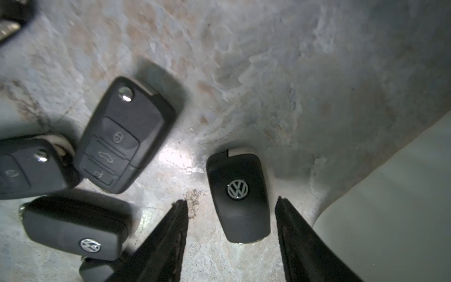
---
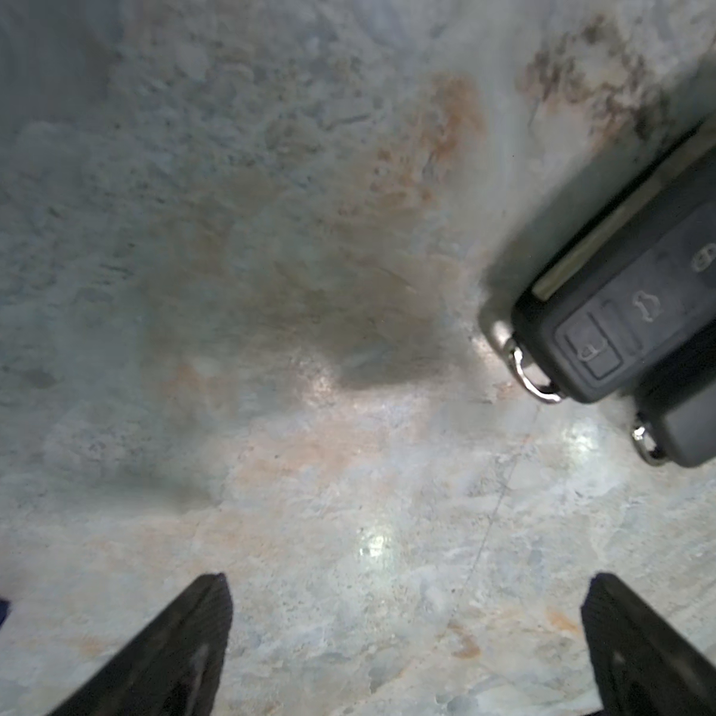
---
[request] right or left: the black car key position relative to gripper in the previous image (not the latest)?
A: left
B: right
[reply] A: left
